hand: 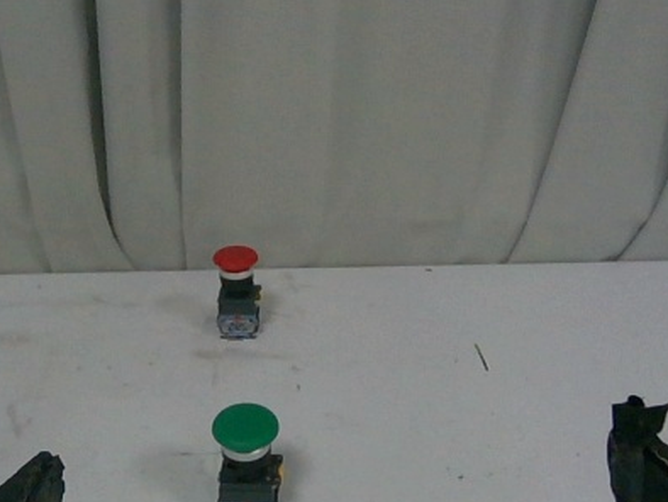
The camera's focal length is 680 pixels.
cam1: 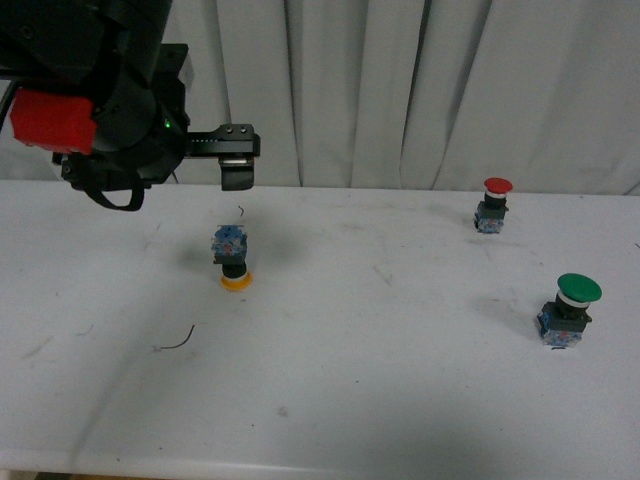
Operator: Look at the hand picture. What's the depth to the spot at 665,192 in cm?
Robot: ~68.8 cm.
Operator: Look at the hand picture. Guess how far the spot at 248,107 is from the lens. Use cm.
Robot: ~60.0 cm.
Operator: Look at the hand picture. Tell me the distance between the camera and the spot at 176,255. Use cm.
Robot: ~68.8 cm.
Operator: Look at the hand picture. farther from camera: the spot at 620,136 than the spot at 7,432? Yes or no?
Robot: Yes.
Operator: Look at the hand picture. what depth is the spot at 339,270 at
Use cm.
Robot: ~71.4 cm.
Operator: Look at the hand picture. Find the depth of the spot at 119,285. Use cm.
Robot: ~66.9 cm.
